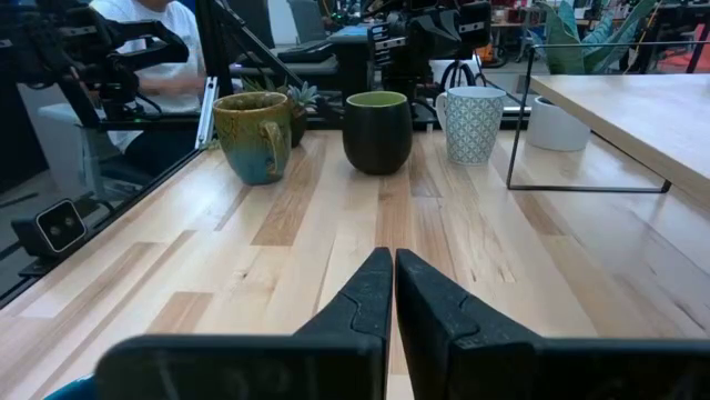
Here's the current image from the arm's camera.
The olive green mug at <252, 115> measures 9.6 cm across.
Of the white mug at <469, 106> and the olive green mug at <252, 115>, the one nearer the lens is the olive green mug.
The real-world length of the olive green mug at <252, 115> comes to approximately 14.5 cm.
